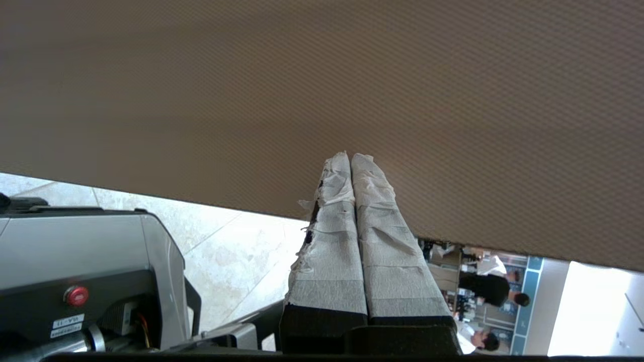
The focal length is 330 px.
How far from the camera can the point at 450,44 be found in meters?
0.141

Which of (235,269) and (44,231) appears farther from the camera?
(235,269)

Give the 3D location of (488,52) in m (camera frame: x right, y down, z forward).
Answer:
(0.073, -0.057, 0.140)

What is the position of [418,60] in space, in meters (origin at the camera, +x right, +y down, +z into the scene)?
(0.043, -0.055, 0.145)

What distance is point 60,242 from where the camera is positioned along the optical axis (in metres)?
0.460

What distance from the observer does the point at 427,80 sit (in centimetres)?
14.4

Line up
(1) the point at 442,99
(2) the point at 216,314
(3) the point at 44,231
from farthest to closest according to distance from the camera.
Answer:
(2) the point at 216,314 → (3) the point at 44,231 → (1) the point at 442,99

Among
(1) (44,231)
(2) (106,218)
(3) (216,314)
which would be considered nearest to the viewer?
(1) (44,231)

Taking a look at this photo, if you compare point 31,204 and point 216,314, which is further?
point 216,314

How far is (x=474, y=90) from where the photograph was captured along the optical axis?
0.459ft

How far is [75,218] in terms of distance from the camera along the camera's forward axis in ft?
1.569

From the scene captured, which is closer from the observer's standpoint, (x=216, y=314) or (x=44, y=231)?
(x=44, y=231)

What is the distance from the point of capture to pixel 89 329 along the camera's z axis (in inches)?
21.58

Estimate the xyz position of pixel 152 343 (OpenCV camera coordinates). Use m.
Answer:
(-0.327, 0.308, 0.630)

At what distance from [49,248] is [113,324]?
23.7 centimetres

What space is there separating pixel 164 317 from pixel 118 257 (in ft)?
0.523

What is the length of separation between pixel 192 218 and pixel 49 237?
0.585m

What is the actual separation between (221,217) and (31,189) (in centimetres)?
57.2

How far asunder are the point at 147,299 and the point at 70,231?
0.212 meters

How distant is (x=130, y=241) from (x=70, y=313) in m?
0.130

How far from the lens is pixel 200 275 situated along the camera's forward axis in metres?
1.066

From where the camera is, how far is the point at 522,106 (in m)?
0.139

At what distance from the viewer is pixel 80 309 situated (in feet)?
1.617
